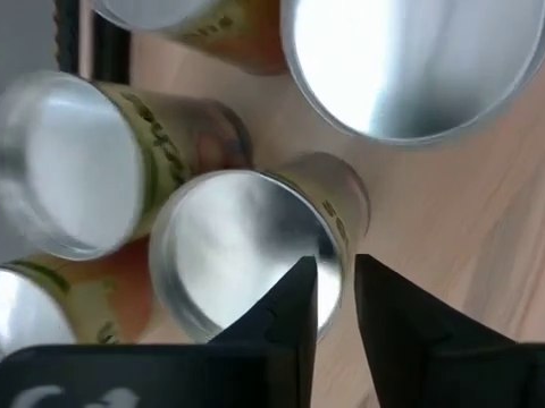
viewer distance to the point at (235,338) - 2.4 inches
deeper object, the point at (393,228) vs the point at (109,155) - the point at (393,228)
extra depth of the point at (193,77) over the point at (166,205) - 3.4 inches
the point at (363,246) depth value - 8.0 inches
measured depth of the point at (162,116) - 5.8 inches
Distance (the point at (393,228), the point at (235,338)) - 6.1 inches
